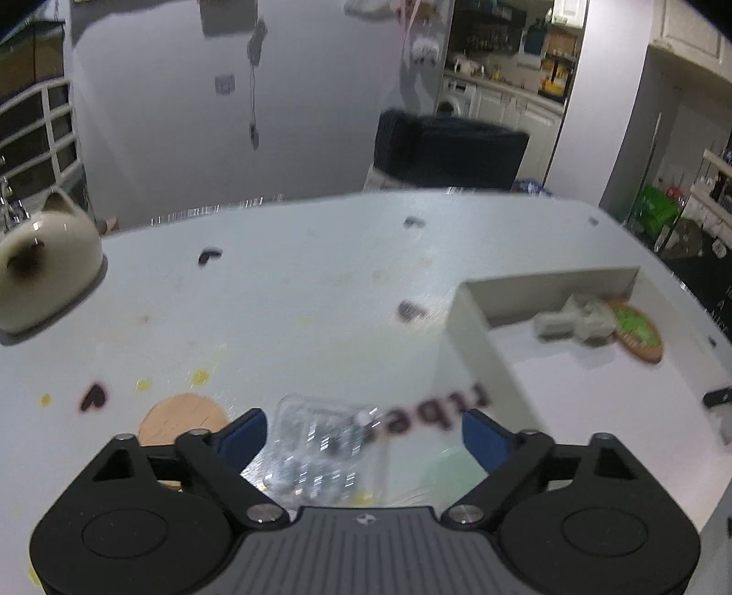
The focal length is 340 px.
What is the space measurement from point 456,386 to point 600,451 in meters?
0.18

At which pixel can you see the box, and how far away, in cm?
(476, 339), 24.5 cm

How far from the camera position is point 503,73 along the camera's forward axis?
2.11 m

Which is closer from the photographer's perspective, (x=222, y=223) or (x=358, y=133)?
(x=222, y=223)

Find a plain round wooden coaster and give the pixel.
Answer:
(181, 419)

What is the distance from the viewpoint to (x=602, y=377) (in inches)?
10.64

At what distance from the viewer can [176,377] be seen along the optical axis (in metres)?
0.23

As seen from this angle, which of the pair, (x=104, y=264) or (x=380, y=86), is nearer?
(x=104, y=264)

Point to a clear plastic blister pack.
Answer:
(320, 449)

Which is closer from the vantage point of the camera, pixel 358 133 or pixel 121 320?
pixel 121 320

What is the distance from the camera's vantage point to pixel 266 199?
1.00 metres

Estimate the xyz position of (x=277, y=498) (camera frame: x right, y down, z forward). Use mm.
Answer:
(-54, 99, 185)

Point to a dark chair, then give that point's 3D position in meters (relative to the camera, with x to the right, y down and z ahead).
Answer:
(449, 151), at (0.169, -0.371, 0.608)

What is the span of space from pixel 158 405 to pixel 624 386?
1.319ft

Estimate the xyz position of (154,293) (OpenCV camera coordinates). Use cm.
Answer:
(-21.1, -4.1, 29.4)

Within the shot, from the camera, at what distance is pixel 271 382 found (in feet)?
0.80

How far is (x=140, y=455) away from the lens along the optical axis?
75 millimetres

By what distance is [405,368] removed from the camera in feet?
0.86

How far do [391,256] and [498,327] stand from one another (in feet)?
0.46

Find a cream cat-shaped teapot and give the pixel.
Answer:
[44, 270]

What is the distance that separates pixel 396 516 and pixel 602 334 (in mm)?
336

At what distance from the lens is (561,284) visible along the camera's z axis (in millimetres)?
308
